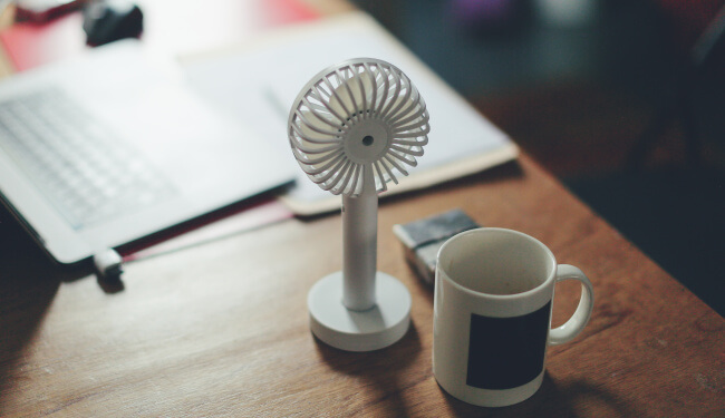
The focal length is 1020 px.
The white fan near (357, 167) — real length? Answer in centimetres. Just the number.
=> 19.2
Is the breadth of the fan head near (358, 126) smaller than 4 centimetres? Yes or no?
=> no
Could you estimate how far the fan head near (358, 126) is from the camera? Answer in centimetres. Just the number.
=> 64.9
